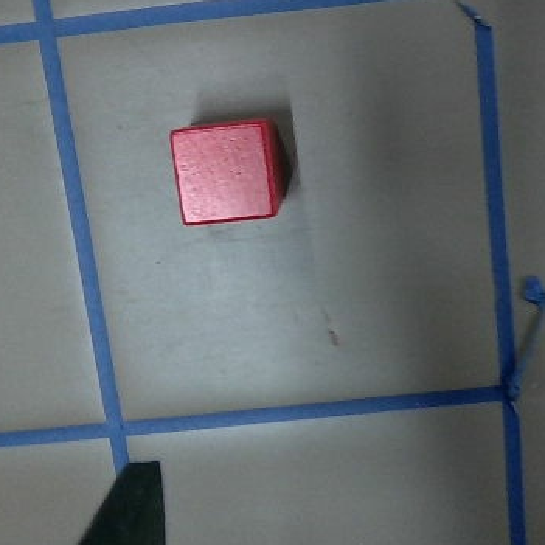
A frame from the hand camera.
How big is the sideways gap from the hand to the red block seen at (229, 163), and which way in centimeters? Answer: left by 7
Based on the wrist camera, what up or down move of the end effector aligns it with the red block seen at (229, 163) in centimeters? Answer: up by 6
